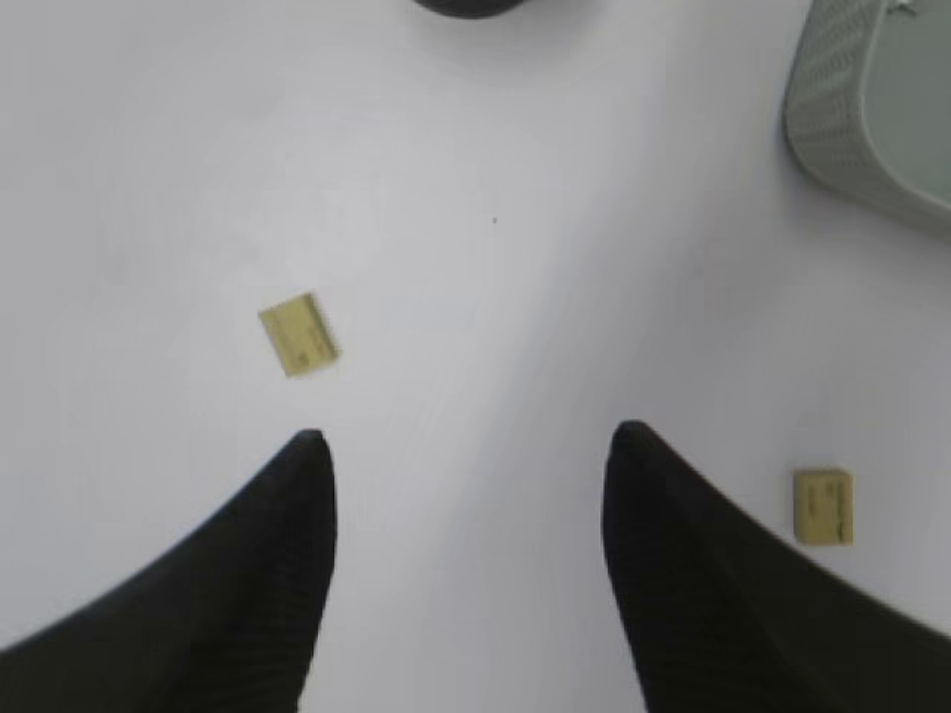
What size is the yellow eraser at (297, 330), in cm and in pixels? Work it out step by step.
True span ≈ 3.2 cm
Edges: (284, 301), (314, 369)
Span in the image = √((314 - 284)² + (369 - 301)²) = 74 px
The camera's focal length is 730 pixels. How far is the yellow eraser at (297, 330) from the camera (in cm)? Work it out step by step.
Depth = focal length · true span / span in the image = 730 · 3.2 / 74 = 31.6 cm
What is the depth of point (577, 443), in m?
0.322
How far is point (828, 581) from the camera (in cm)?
7.6
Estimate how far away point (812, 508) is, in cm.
31.5
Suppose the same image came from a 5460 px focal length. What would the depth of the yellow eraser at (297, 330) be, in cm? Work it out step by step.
Depth = focal length · true span / span in the image = 5460 · 3.2 / 74 = 236.1 cm
